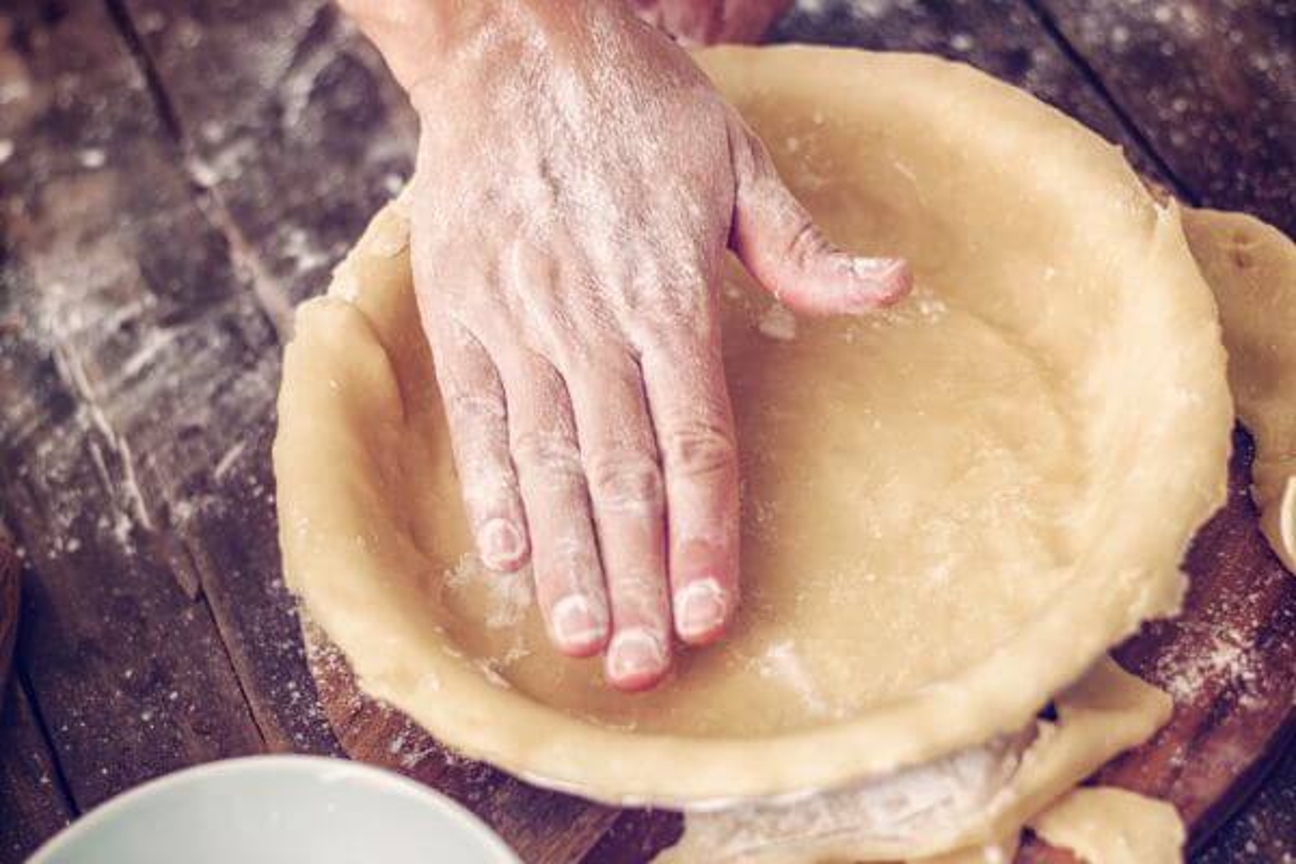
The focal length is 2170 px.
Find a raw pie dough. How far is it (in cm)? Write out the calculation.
Position in the image: (852, 463)
Opposite edges: (333, 638), (1215, 314)
Size in pixels = √((1215 - 333)² + (638 - 314)²) = 940 px
Actual size ≈ 24.5 cm
Distance from the camera = focal length · actual size / size in pixels = 2170 · 24.5 / 940 = 56.6 cm
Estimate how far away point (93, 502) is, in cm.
67.1
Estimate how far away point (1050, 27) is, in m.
0.731
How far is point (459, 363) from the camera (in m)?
0.570
